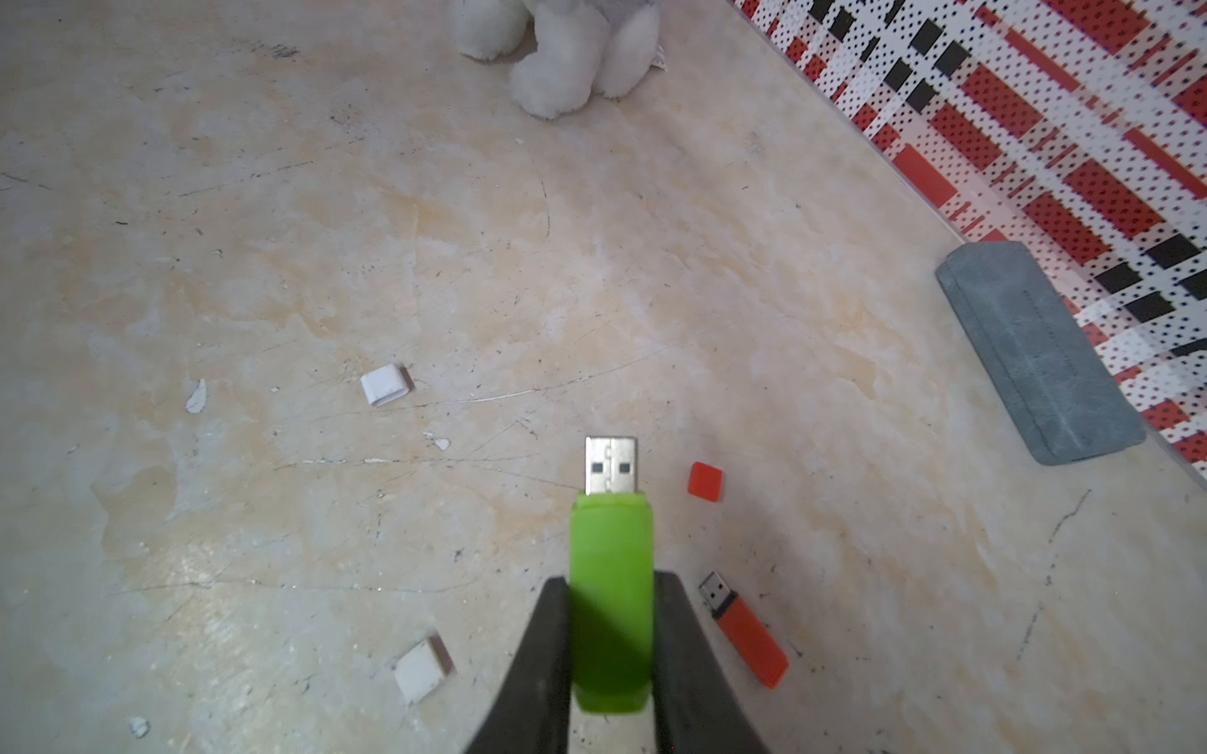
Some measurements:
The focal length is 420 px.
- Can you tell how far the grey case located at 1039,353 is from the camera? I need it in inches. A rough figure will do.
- 12 inches from the camera.
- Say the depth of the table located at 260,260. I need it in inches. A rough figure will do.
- Somewhere near 10 inches.
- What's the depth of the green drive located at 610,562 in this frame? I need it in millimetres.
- Roughly 87 millimetres.
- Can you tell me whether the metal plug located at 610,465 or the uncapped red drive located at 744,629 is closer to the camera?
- The metal plug, by the look of it.
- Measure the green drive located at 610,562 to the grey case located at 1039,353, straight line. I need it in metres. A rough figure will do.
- My estimate is 0.37 metres.
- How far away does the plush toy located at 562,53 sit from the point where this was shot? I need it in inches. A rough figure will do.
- Depth: 12 inches.
